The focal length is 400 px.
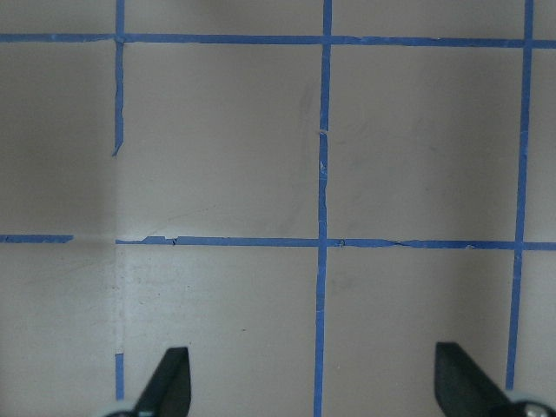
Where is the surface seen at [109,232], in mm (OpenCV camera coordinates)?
(-206, 29, 489)

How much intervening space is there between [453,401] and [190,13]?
47.6 cm

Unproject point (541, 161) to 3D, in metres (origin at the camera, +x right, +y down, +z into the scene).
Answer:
(0.313, -0.057, 0.481)

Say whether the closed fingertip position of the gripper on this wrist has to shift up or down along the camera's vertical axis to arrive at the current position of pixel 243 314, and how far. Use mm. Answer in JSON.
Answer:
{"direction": "down", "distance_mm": 73}

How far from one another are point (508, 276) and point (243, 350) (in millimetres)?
336

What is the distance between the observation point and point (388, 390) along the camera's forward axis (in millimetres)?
500

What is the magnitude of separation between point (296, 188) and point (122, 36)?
0.272 meters

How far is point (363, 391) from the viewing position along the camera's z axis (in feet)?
1.642

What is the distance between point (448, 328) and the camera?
49.5cm

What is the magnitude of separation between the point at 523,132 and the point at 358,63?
0.698 ft

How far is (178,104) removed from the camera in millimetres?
479

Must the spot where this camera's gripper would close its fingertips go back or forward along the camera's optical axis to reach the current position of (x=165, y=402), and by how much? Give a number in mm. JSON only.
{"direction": "back", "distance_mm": 44}

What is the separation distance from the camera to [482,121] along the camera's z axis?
0.478 m

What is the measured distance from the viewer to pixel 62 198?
0.486 m

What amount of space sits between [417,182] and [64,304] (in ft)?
1.489

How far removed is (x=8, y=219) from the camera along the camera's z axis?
48.8 cm

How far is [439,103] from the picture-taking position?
47.7cm

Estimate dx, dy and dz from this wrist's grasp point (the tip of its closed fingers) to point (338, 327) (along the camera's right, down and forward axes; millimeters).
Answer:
(60, 88, 335)

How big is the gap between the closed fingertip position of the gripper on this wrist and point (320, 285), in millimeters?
336

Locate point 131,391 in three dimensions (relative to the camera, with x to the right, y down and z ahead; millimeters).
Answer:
(-184, 228, 502)

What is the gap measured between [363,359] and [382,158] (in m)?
0.247

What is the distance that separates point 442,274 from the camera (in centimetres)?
49.1
